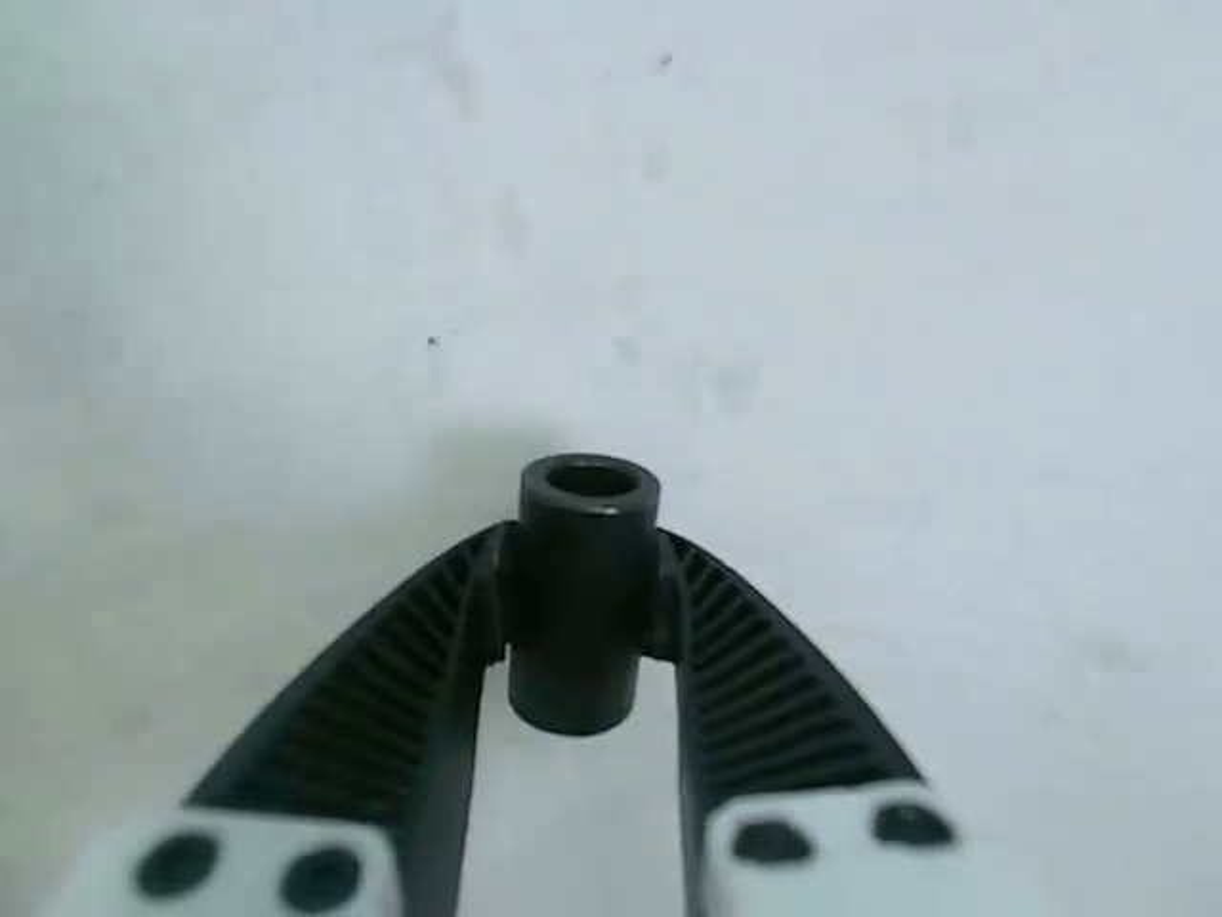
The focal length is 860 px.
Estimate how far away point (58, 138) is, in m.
0.137
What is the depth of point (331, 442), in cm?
15.1
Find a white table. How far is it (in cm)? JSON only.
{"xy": [898, 230], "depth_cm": 14.8}
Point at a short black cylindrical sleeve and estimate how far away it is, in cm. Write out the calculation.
Position in the image: (581, 608)
Opposite edges: (581, 455), (581, 734)
Span in the image = 734 − 455 = 279 px
Physical span ≈ 4.2 cm
Depth = focal length × physical span ÷ span in the image = 860 × 4.2 ÷ 279 = 12.9 cm
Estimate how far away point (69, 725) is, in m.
0.162
